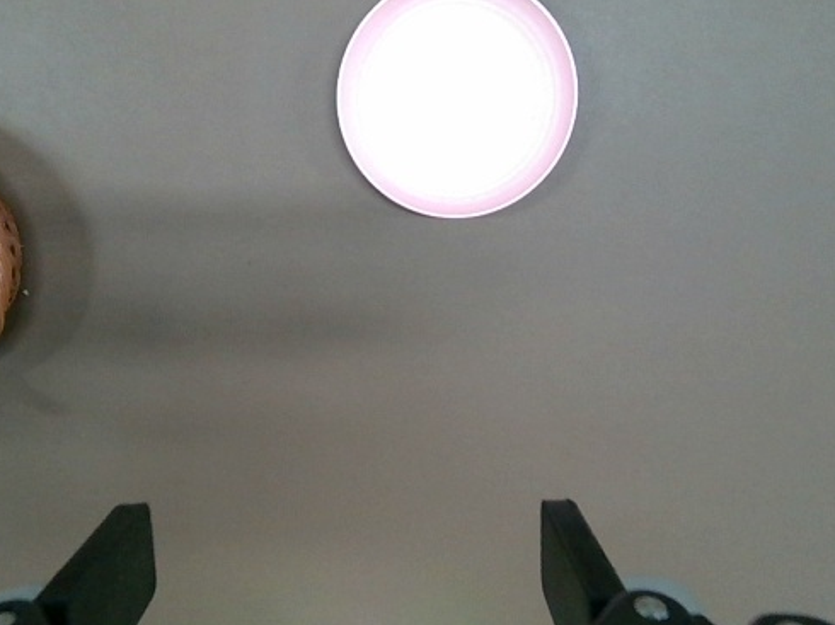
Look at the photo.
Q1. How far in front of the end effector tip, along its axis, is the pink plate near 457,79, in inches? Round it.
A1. 16 inches in the pointing direction.

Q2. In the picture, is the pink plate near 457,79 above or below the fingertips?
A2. In the picture, the pink plate near 457,79 is above the fingertips.

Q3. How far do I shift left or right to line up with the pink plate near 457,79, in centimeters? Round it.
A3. I'd say 7 centimeters to the right.

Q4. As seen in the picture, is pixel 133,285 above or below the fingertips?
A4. Pixel 133,285 appears above the fingertips in the picture.

